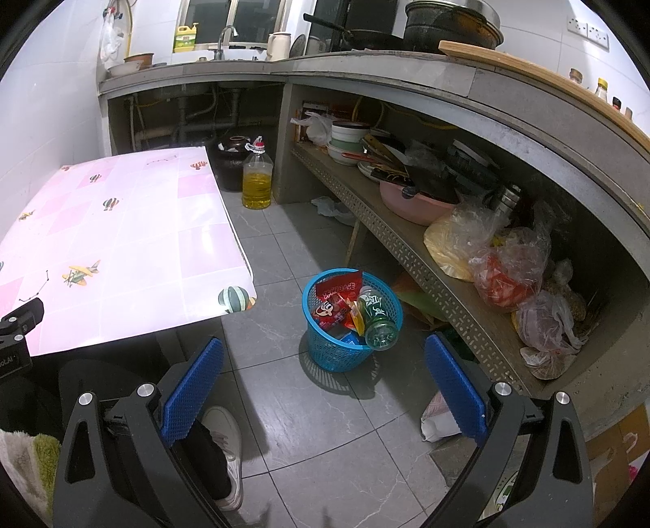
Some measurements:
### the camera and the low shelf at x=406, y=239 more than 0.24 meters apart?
Yep

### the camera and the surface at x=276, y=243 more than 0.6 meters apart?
Yep

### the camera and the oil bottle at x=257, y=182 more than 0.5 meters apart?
Yep

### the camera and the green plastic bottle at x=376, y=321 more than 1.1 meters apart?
Nope

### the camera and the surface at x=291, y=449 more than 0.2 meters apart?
Yep

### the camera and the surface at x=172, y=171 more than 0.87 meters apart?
Nope

